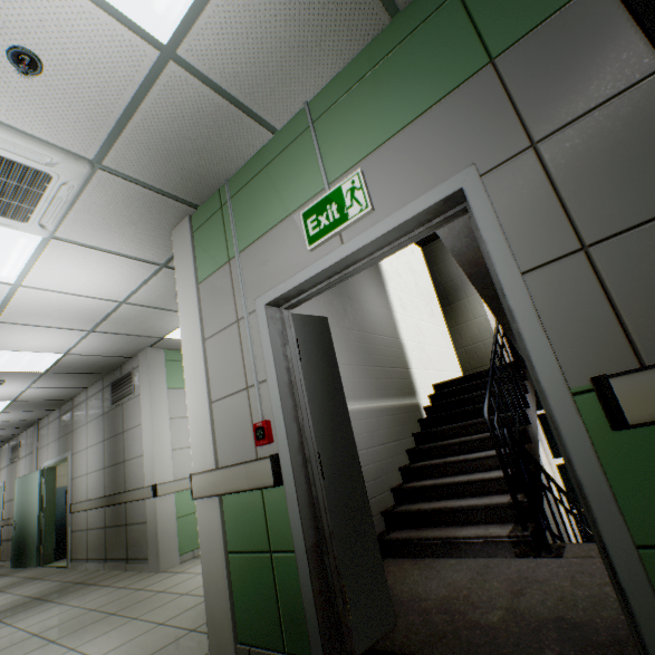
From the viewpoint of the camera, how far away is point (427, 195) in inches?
68.3

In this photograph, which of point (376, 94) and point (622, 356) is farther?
point (376, 94)

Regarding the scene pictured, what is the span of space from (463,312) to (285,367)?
250 inches

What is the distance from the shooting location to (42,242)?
124 inches

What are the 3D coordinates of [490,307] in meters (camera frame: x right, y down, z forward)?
(2.11, -0.26, 4.61)

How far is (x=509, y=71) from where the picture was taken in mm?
1588

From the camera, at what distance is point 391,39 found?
2.03 m

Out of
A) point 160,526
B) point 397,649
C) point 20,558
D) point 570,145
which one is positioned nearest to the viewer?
point 570,145

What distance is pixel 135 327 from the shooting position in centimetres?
513

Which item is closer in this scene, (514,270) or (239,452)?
(514,270)

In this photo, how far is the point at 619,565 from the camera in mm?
1143

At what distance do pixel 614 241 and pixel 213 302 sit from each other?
8.10 feet

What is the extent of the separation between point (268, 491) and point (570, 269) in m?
1.98

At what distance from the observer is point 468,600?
7.53ft

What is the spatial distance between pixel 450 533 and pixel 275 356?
2341 millimetres

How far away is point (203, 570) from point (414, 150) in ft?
9.73

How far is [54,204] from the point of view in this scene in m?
2.70

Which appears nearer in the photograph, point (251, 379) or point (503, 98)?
point (503, 98)

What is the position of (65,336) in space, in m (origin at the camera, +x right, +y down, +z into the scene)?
(-3.60, 0.13, 4.93)

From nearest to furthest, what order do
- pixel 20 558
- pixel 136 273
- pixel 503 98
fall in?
pixel 503 98
pixel 136 273
pixel 20 558

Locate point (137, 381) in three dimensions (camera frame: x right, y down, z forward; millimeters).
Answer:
(-3209, 911, 6066)

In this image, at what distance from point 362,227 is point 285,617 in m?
2.24

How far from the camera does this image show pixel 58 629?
3.53m
